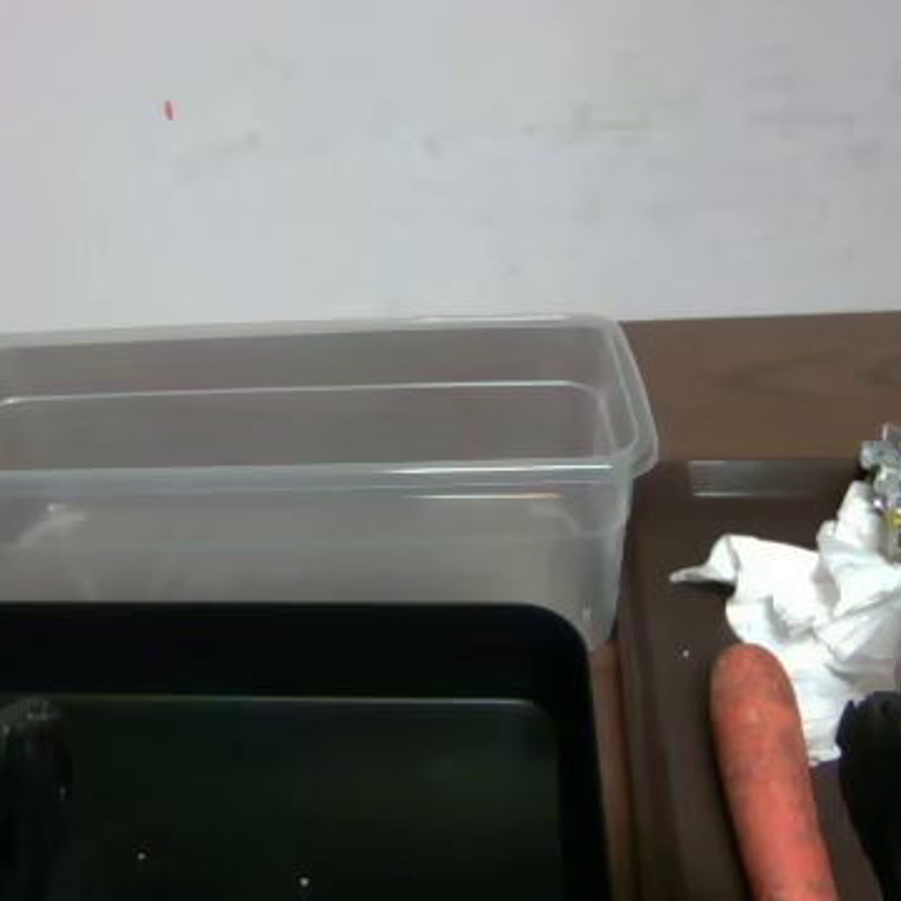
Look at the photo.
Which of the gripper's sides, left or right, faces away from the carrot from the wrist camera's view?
left
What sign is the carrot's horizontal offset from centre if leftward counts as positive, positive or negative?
negative
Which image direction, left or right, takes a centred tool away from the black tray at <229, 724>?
right
